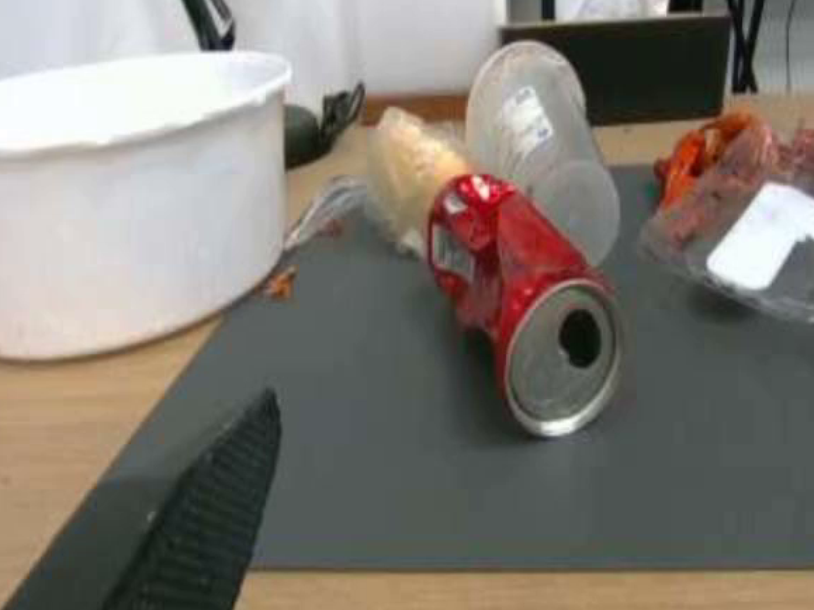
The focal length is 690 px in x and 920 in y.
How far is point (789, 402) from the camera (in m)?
0.29
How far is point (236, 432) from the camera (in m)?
0.10
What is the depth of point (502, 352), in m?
0.27
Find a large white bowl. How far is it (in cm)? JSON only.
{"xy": [87, 210], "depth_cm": 32.8}
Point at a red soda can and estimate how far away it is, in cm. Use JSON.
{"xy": [518, 283], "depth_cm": 27.2}
